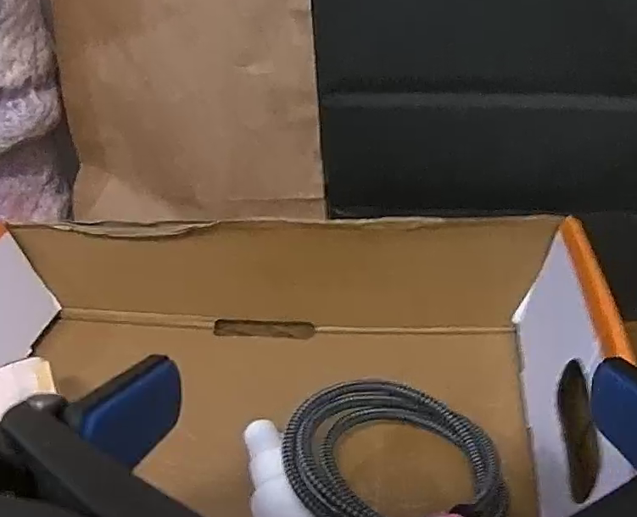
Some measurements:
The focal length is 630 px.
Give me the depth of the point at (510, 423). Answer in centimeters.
27.4 centimeters or so.
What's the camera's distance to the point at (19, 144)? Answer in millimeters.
404 millimeters or so.
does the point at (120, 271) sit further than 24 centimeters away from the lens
Yes
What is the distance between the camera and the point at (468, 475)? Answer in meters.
0.252 meters.
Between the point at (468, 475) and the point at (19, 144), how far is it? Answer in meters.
About 0.356 meters, straight-line.
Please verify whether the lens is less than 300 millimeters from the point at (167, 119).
No
